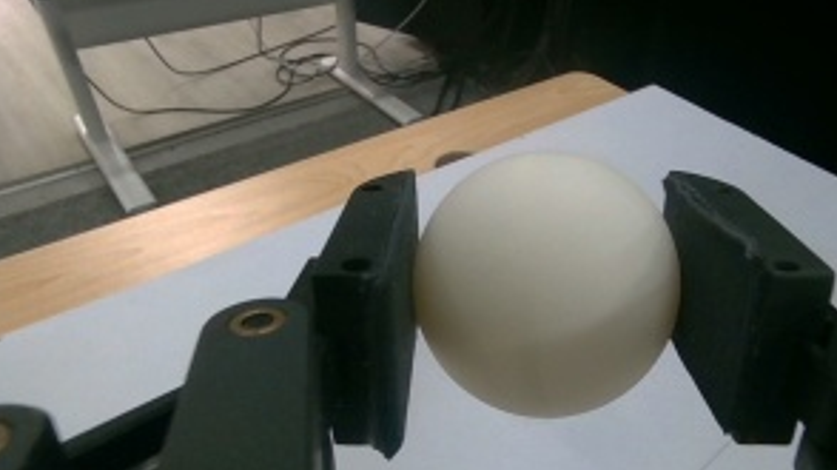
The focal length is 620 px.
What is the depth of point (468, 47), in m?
2.00
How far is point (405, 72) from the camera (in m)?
2.21
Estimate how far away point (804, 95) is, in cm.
123.8
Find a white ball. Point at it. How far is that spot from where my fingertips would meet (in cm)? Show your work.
Where the fingertips would meet: at (528, 249), depth ≈ 10.8 cm
White ball: at (545, 277), depth ≈ 9.5 cm
Ahead = object depth - fingertip depth = 9.5 - 10.8 = -1.3 cm
Right of the fingertips ≈ 0.2 cm
Down from the fingertips ≈ 0.5 cm
Distance = sqrt(ahead^2 + right^2 + down^2) = sqrt((-1.3)^2 + 0.2^2 + 0.5^2) = 1.4 cm
